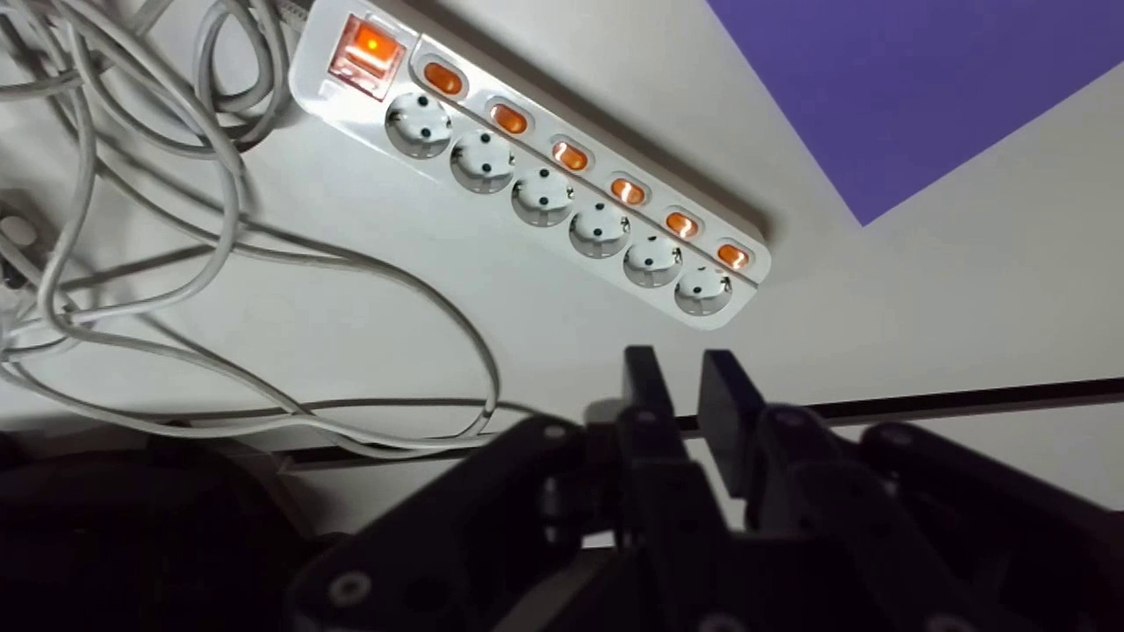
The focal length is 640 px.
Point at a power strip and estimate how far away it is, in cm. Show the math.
Pixel: (396, 82)
Edges: (492, 220), (562, 102)
Size in pixels = √((562 - 492)² + (220 - 102)²) = 137 px
Physical size ≈ 8.3 cm
Depth = focal length × physical size / size in pixels = 640 × 8.3 / 137 = 38.8 cm
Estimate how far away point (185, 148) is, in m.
0.40
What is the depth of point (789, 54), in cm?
38.3
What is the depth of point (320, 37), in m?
0.35
